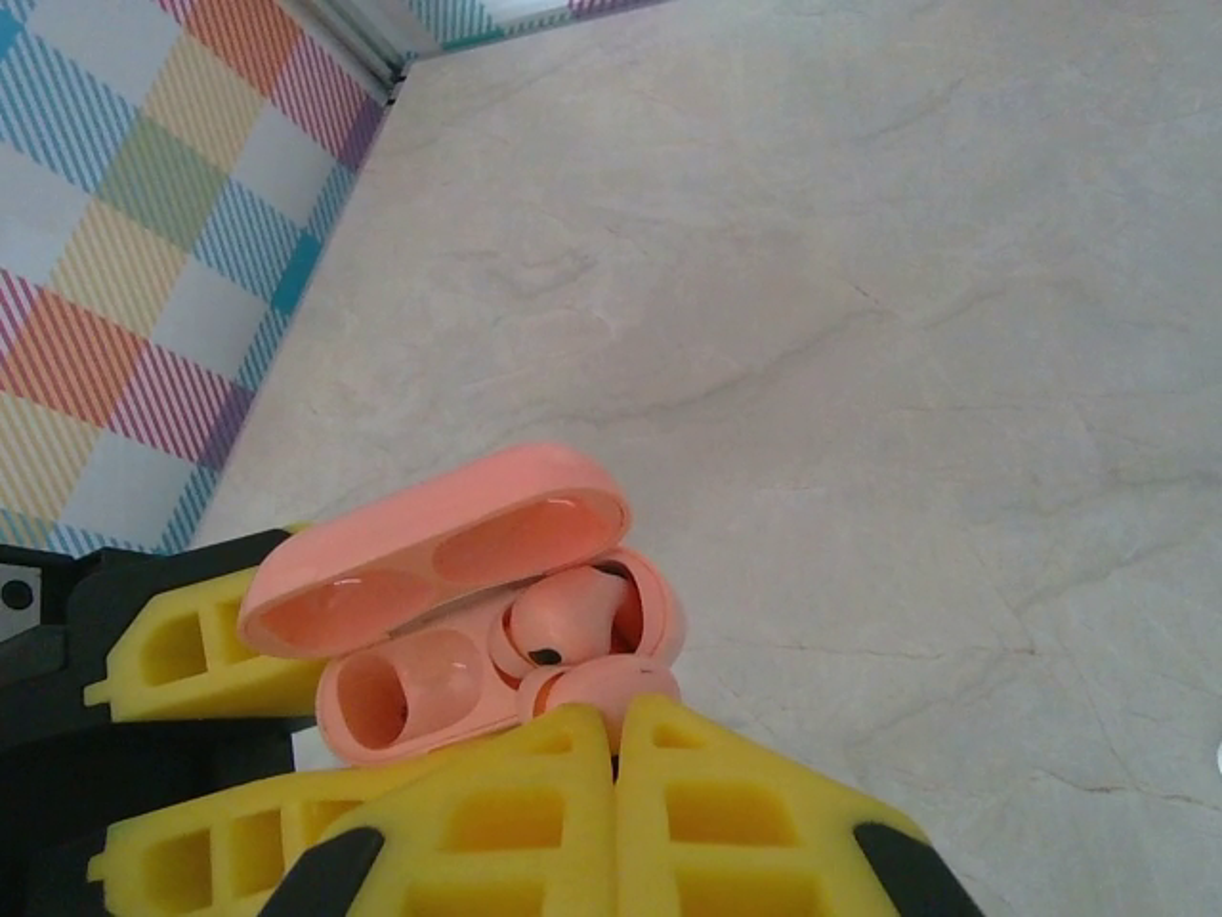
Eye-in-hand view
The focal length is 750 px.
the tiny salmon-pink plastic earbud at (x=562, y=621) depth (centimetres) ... 10.7
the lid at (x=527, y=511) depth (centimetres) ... 10.8
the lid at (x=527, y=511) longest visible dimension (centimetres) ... 5.7
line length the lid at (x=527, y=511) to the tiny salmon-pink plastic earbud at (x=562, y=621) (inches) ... 0.7
